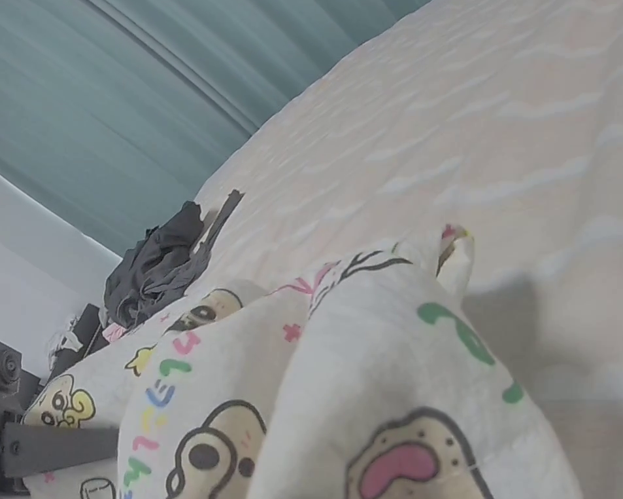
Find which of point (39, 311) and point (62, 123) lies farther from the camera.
point (39, 311)
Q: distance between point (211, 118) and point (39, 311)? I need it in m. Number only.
1.83
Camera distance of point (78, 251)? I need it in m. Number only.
2.25
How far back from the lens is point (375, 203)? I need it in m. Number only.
0.34
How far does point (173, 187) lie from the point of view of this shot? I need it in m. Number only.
2.01
